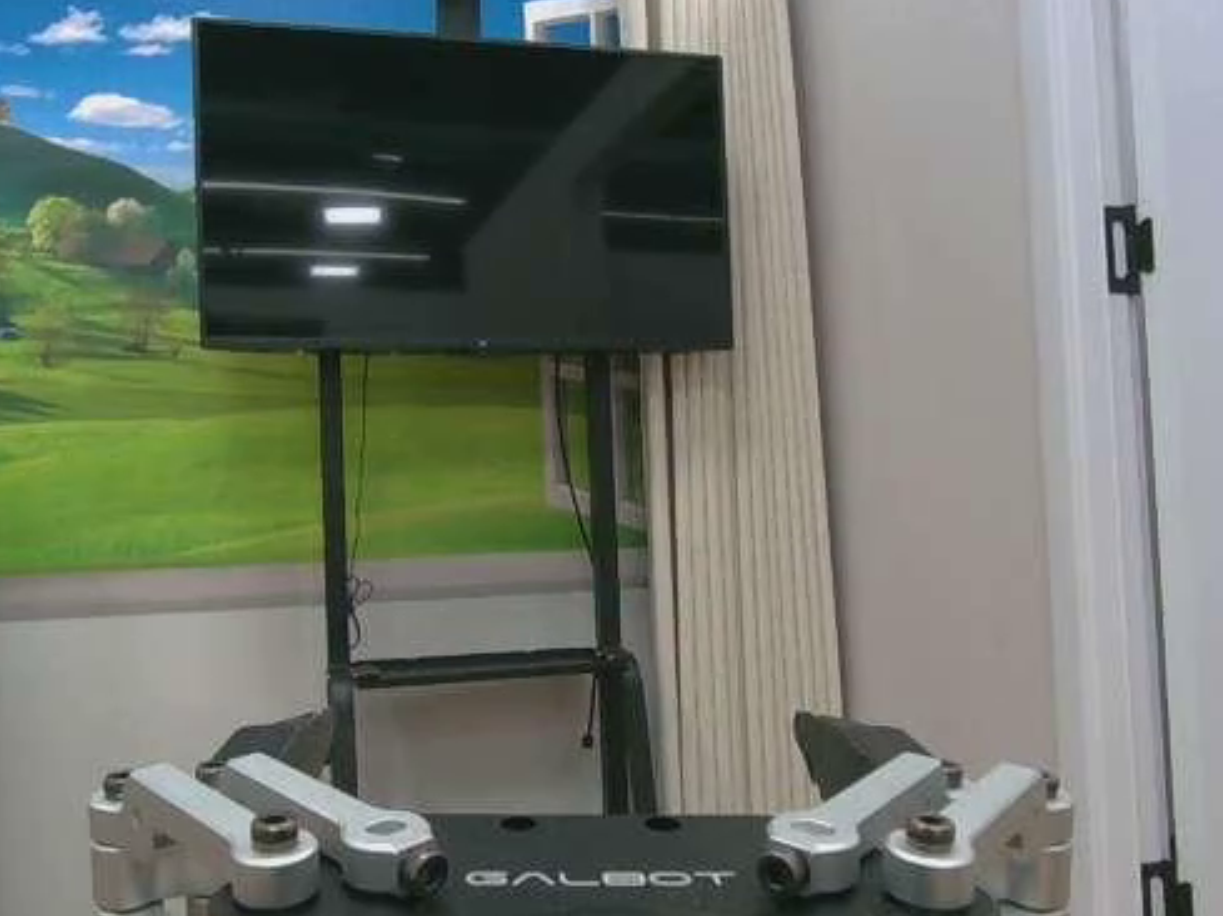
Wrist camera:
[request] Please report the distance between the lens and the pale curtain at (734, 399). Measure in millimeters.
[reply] 1924 millimeters
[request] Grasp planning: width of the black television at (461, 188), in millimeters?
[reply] 549 millimeters
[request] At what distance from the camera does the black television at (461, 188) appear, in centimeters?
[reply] 172.0 centimeters
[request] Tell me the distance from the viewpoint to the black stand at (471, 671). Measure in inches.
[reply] 65.8 inches
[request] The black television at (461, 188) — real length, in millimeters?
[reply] 946 millimeters
